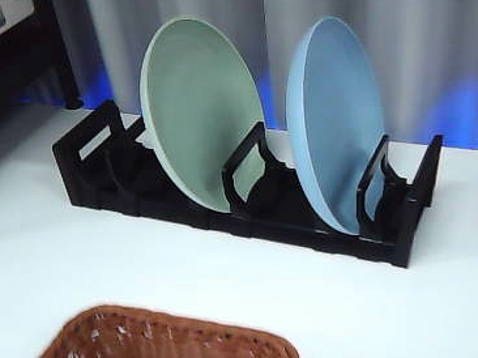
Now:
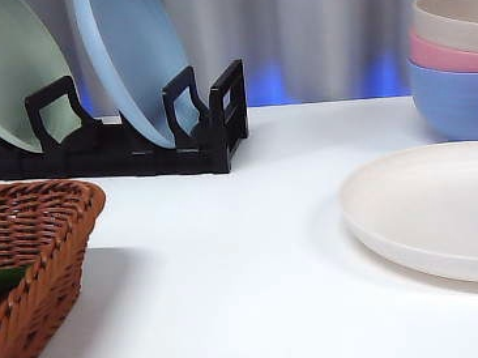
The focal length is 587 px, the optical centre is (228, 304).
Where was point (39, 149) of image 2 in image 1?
[227, 209]
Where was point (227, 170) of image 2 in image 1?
[407, 263]
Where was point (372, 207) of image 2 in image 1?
out of view
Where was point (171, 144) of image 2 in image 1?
[355, 232]
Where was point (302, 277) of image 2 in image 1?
out of view
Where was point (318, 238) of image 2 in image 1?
out of view
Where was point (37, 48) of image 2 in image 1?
[233, 86]
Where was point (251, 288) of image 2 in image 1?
out of view
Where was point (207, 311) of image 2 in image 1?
out of view
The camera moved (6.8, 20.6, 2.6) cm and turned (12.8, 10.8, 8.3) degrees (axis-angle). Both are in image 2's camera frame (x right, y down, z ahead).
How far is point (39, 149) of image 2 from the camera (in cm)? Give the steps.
Same point in image 1: (227, 209)
Lens distortion: small
With the camera's turn undone = (227, 209) rotated by (-12.8, -10.8, -8.3) degrees = (111, 350)
Parallax in y = 350 - 149 = 201 px
Pixels from centre = 350 - 304 = 46 px
Depth = (focal length * move down - pixels from centre * move ahead) / parallax = (587 * 20.6 - 46 * 2.6) / 201 = (12092.2 - 119.6) / 201 = 11972.6 / 201 = 59.6 cm
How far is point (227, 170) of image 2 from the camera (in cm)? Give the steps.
Same point in image 1: (407, 263)
Lens distortion: small
With the camera's turn undone = (407, 263) rotated by (-12.8, -10.8, -8.3) degrees = (294, 377)
Parallax in y = 377 - 170 = 207 px
Pixels from centre = 377 - 304 = 73 px
Depth = (focal length * move down - pixels from centre * move ahead) / parallax = (587 * 20.6 - 73 * 2.6) / 207 = (12092.2 - 189.8) / 207 = 11902.4 / 207 = 57.5 cm
